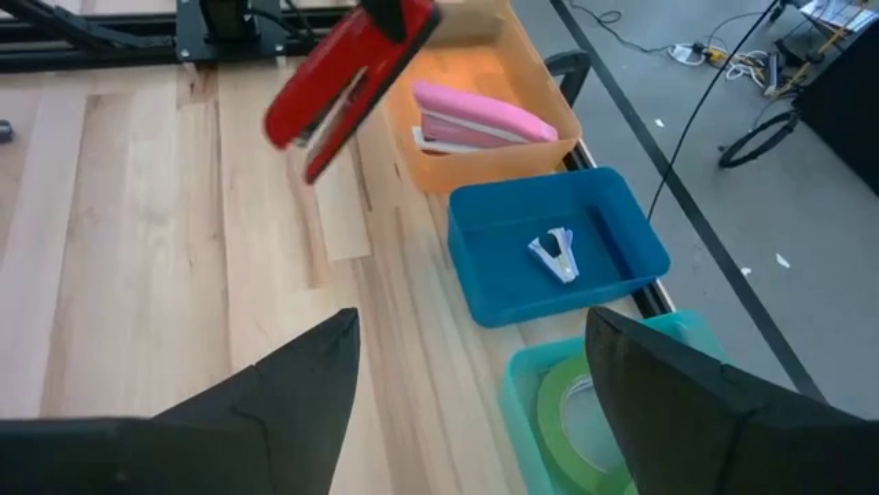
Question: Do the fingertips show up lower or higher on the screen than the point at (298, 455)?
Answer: higher

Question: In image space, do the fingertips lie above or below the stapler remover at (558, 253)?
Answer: below

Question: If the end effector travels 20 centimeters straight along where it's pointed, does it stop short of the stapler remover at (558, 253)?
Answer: yes

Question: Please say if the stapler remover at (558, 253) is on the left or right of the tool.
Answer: right

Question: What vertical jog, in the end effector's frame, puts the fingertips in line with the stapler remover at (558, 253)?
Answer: 11.0 centimeters down

